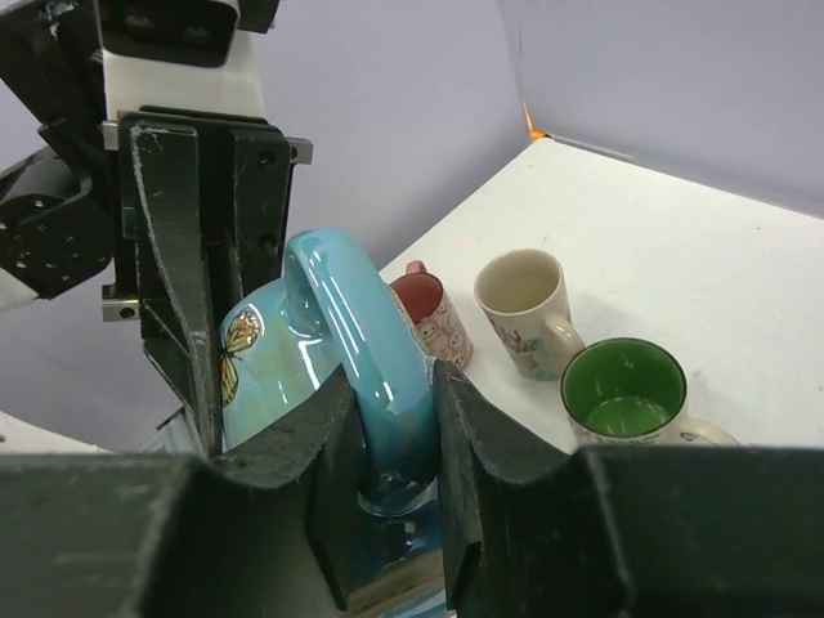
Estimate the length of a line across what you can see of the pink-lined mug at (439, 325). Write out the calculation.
Physical size ≈ 14.3 cm
Edges: (407, 268), (463, 367)
Size in the image = √((463 − 407)² + (367 − 268)²) = 114 px
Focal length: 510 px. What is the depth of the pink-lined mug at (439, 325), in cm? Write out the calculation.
Distance = focal length × physical size ÷ size in the image = 510 × 14.3 ÷ 114 = 64.0 cm
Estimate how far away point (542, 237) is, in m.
0.748
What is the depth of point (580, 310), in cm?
63.8
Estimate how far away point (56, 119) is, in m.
0.243
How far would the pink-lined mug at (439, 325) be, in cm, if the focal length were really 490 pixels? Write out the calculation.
Distance = focal length × physical size ÷ size in the image = 490 × 14.3 ÷ 114 = 61.5 cm
